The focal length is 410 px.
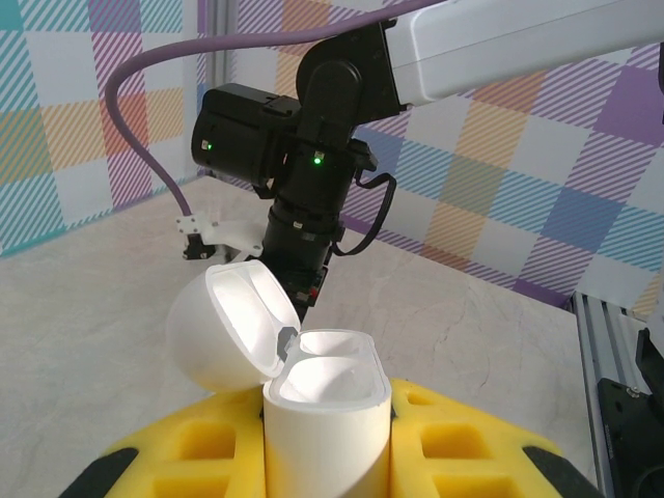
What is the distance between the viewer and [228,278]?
0.08m

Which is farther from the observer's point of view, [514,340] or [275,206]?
[514,340]

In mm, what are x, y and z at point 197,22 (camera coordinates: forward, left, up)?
(714, 227, 404)

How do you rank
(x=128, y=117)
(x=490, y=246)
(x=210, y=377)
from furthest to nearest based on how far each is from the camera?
(x=490, y=246)
(x=128, y=117)
(x=210, y=377)

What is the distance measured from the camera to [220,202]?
2.425 feet

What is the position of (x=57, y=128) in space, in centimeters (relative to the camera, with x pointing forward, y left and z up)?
(55.1, 36.7, 16.7)

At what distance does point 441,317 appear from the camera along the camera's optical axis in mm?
560

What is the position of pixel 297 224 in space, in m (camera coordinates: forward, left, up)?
(0.325, 0.023, 0.021)

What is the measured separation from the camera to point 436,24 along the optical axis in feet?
0.80

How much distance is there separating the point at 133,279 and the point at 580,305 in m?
0.67

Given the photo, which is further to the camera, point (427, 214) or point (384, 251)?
point (427, 214)

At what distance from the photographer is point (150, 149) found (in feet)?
2.36

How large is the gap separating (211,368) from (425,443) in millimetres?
39

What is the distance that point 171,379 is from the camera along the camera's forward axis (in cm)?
40.3

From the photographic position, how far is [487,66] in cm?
25.1

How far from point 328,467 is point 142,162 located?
747mm

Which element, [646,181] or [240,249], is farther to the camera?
[646,181]

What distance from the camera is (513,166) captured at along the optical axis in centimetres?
64.6

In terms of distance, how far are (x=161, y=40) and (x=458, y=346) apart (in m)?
0.65

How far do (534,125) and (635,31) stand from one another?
16.20 inches

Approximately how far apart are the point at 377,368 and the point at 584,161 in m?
0.67

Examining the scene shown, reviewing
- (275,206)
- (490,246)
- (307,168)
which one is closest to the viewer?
(307,168)

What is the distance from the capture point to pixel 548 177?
632mm
